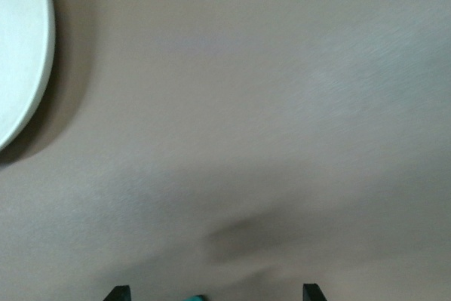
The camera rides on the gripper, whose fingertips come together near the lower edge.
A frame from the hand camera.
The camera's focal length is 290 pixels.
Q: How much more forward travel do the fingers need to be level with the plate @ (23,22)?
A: 40 mm
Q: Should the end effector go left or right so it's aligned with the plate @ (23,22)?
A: Left
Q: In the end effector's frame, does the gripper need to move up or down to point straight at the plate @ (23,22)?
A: Up
